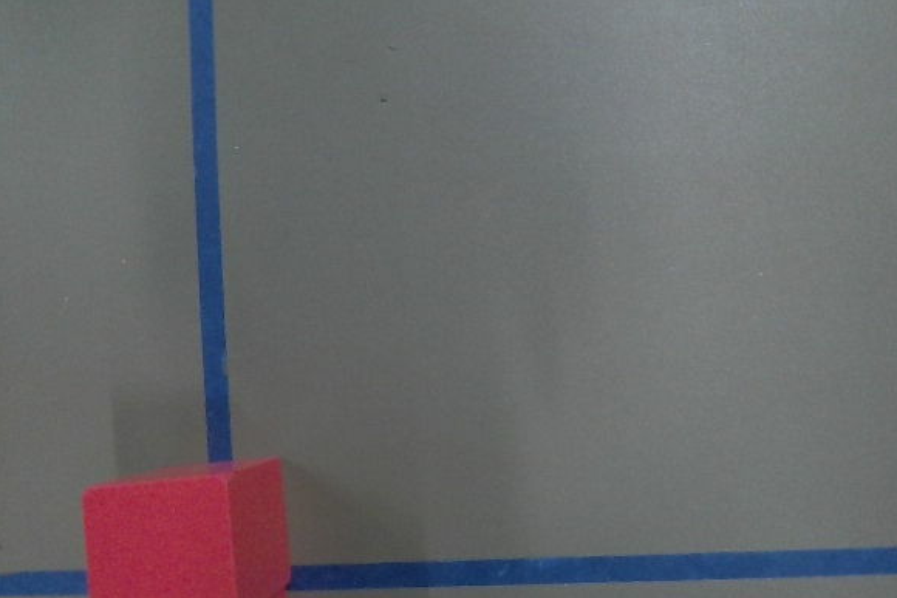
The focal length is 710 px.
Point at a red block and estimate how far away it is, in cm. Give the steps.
Position in the image: (186, 543)
Endpoints: (89, 557), (286, 539)
Size in the image = √((286 - 89)² + (557 - 539)²) = 198 px
Real size ≈ 6.7 cm
Distance from the camera = focal length · real size / size in the image = 710 · 6.7 / 198 = 24.0 cm
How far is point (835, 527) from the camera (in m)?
0.265
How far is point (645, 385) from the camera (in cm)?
27.3
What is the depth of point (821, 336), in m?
0.268
